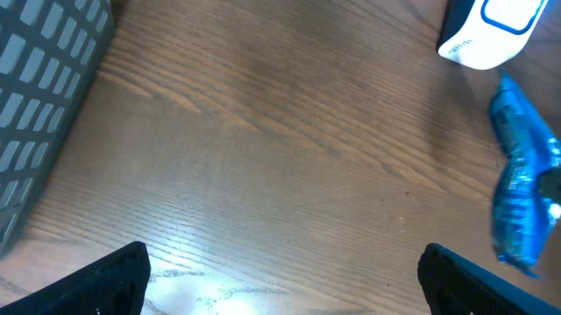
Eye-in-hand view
wrist view, how much up or down to line the jaws with the grey basket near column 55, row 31 (mm)? Format: JSON Positive means up.
Answer:
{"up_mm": 65}
Going 110 mm along the direction the fingers point: short of the grey basket still? Format: JSON
Answer:
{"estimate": true}
Say whether the grey basket is left of the gripper. Format: JSON
Answer:
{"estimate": true}
